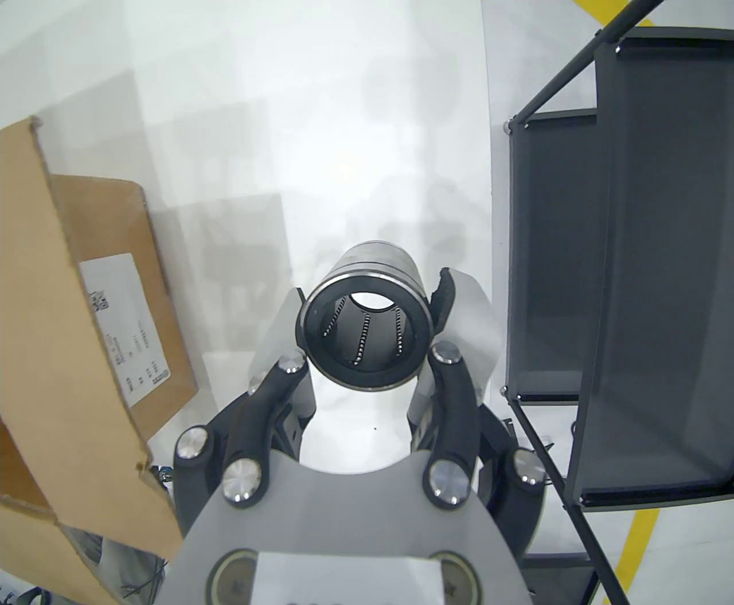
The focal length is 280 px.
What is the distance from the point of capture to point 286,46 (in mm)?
206

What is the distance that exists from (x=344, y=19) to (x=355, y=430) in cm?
37.5

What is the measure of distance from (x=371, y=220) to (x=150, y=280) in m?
0.215

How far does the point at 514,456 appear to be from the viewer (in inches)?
2.77

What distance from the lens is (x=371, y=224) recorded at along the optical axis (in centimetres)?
23.4

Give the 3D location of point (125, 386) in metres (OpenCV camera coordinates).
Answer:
(-0.197, 0.081, 0.221)

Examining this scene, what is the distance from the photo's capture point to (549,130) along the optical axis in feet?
2.217

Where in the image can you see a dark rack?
(659,285)

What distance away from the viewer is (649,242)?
14.76 inches

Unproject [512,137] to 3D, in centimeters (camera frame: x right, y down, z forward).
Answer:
(41.5, -41.3, 70.5)

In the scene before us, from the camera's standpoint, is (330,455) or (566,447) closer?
(330,455)

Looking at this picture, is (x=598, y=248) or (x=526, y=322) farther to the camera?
(x=526, y=322)

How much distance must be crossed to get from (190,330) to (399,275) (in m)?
0.278

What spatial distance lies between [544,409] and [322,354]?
1.038 metres

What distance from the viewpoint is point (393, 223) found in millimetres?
231

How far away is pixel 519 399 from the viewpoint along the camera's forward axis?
82.3 cm

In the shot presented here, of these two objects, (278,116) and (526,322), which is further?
(526,322)

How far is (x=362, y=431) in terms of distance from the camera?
295 millimetres
